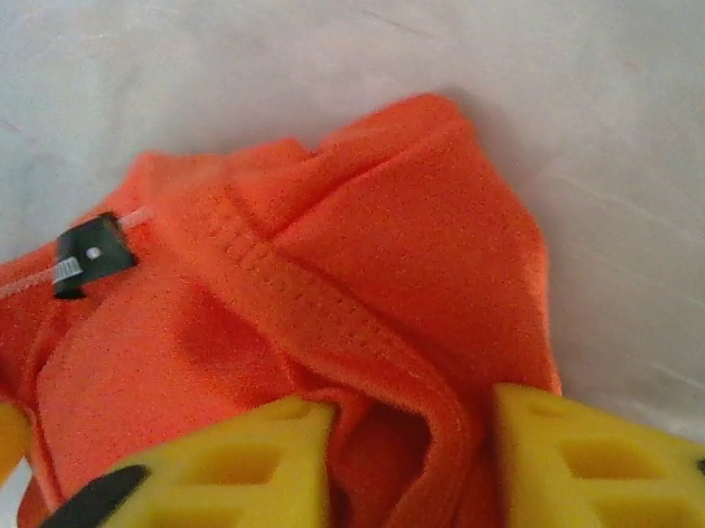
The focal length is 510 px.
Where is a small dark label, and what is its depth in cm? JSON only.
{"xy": [94, 251], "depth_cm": 12.8}
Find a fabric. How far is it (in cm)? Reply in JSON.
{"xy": [362, 273], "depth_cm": 8.5}
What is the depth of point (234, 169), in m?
0.097
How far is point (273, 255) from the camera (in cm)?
8.7
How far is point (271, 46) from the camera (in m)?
0.107
